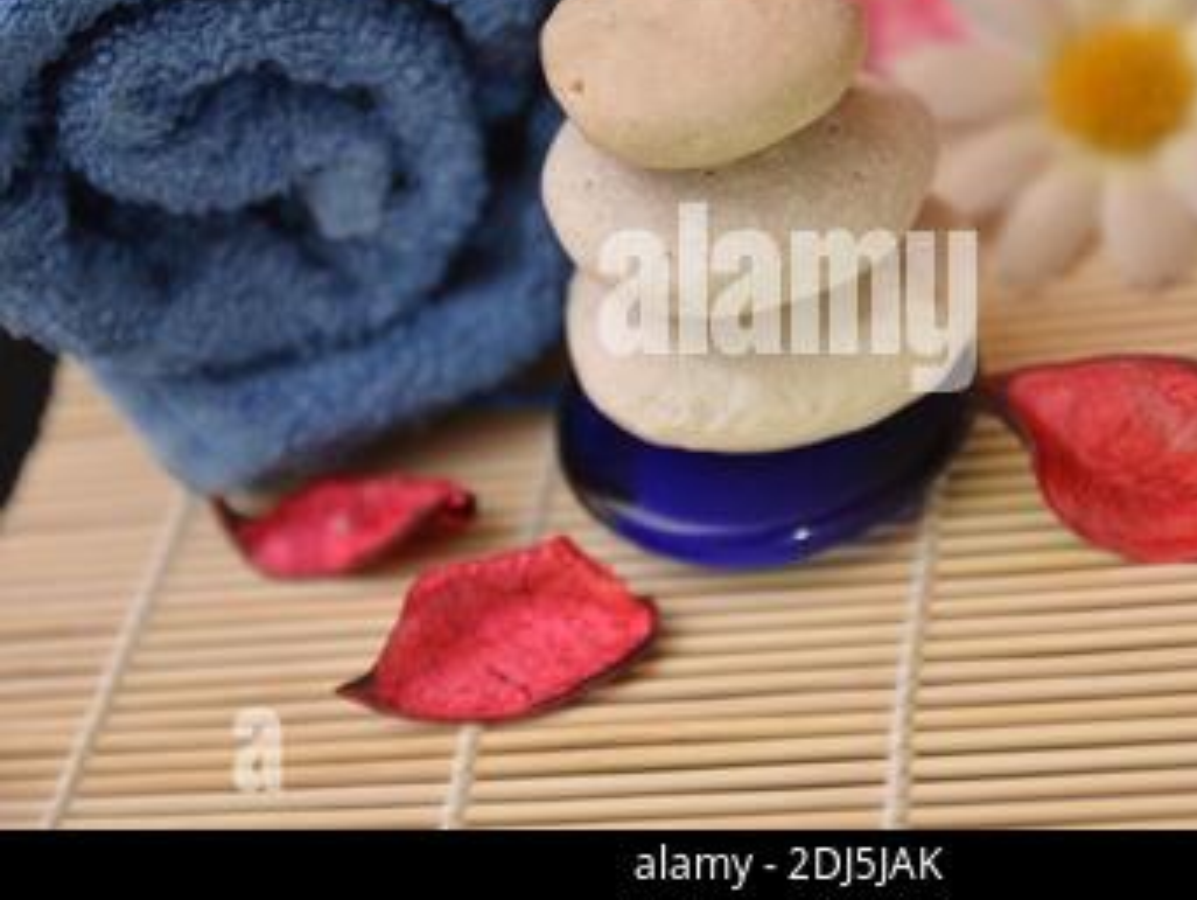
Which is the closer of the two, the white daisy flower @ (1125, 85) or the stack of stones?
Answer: stack of stones
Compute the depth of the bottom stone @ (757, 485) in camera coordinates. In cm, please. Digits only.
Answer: 39.5
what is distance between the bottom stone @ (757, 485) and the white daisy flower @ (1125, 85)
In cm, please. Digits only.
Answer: 7.9
